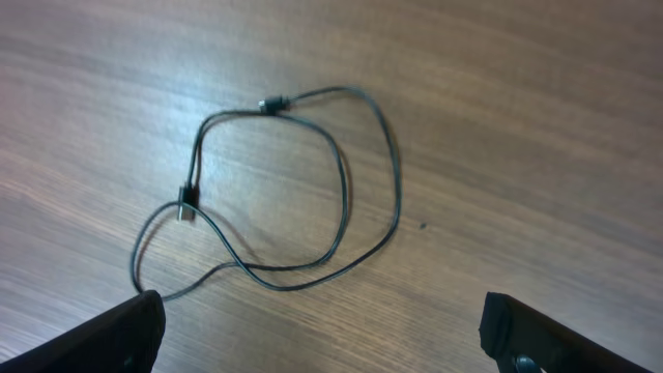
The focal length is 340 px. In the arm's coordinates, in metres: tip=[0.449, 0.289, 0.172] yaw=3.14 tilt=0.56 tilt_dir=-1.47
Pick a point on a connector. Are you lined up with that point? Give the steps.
Connector: pixel (275, 104)
Where the gripper would land: (342, 256)
Error right in the picture ≈ -0.058 m
Error up in the picture ≈ 0.128 m
Picture right, in the arm's axes = (cos(yaw), sin(yaw)) = (cos(3.14), sin(3.14)) = (-1.000, 0.002)
Picture up, in the arm's axes = (-sin(yaw), cos(yaw)) = (-0.002, -1.000)
Move = error right × picture right + error up × picture up = -0.058 × (-1.000, 0.002) + 0.128 × (-0.002, -1.000) = (0.058, -0.128) m
Target = tip + move = (0.449, 0.289) + (0.058, -0.128) = (0.507, 0.161) m
Length of the move = √(0.058² + (-0.128)²) = 0.141 m
Lined up (within 0.02 m)? 0.141 ≥ 0.02, so no
